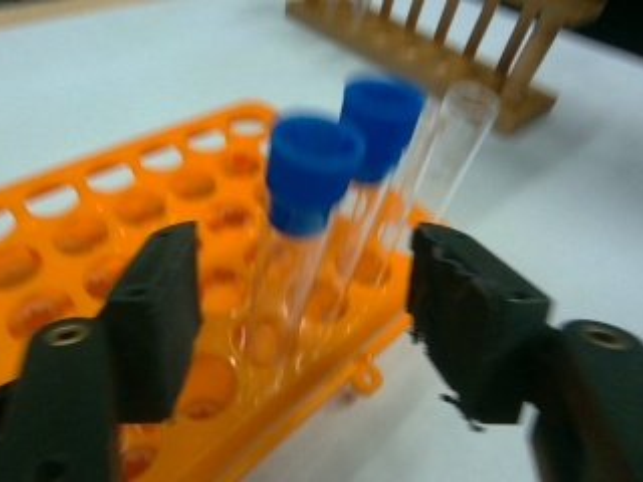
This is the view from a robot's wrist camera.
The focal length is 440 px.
To grasp the blue cap located at column 316, row 151, what opening width is needed? Tell me briefly.
Answer: Close to 13 millimeters.
Longest side of the blue cap located at column 316, row 151 — how long? Tell me briefly.
Answer: close to 21 millimeters
For my depth test, please say which of the orange rack located at column 7, row 264 and the blue cap located at column 316, row 151 is the farther object. Tell me briefly.
Answer: The orange rack is further away.
